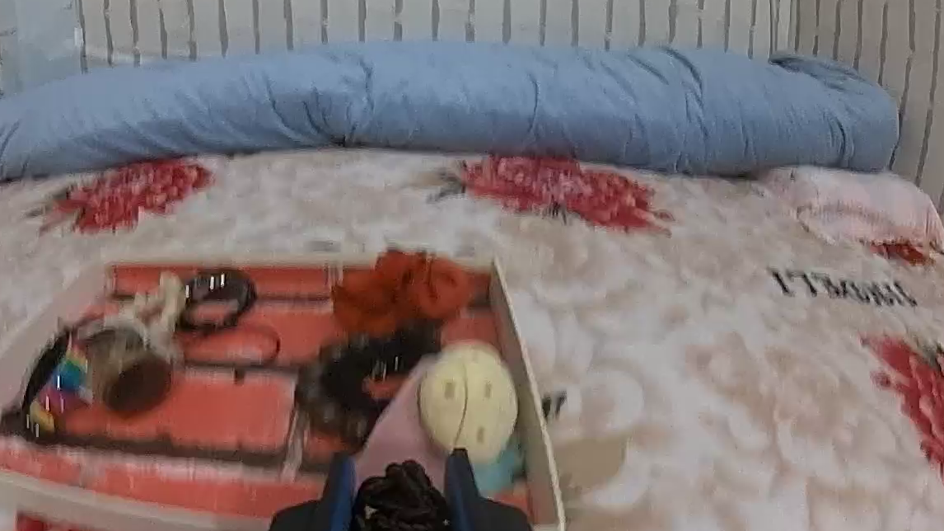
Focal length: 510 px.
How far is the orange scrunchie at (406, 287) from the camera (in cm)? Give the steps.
Physical size ≈ 9.0 cm
Opposite edges: (333, 306), (467, 274)
Size in the image = √((467 − 333)² + (306 − 274)²) = 138 px
Depth = focal length × physical size / size in the image = 510 × 9.0 / 138 = 33.3 cm
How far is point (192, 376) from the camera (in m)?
0.30
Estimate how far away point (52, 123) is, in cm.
69.6
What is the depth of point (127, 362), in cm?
24.8
